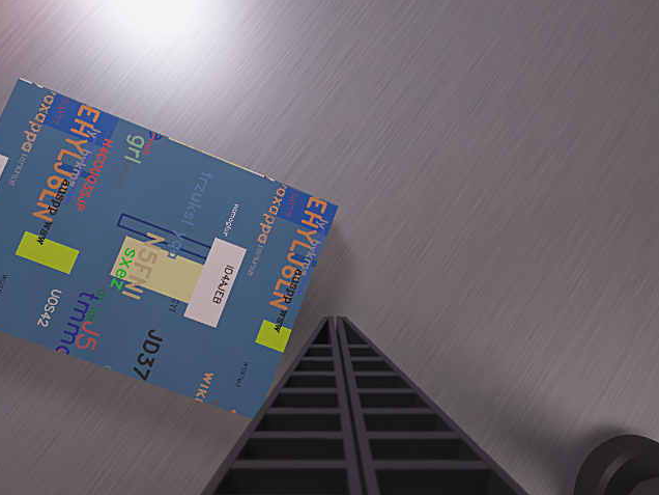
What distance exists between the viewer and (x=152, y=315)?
22.5 centimetres

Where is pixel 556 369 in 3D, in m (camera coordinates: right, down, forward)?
(0.164, 0.089, 0.299)

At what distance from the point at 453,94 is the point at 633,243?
0.581ft

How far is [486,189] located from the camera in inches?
11.74

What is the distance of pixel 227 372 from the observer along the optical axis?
0.756 ft

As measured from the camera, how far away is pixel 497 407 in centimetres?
29.0

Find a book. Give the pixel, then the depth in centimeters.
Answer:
(130, 251), 22.5 centimeters

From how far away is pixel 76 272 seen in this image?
22.0 centimetres

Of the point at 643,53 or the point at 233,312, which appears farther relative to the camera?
the point at 643,53

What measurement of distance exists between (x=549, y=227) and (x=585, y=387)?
4.69 inches

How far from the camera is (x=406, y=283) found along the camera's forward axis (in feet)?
0.934

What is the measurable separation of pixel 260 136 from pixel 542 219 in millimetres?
214

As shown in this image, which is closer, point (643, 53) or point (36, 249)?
point (36, 249)

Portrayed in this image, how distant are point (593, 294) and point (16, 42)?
1.437 feet

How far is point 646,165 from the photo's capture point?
32.0 cm

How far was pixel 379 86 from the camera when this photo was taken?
11.40 inches

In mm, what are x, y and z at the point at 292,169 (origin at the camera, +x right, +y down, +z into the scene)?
(-26, -54, 276)
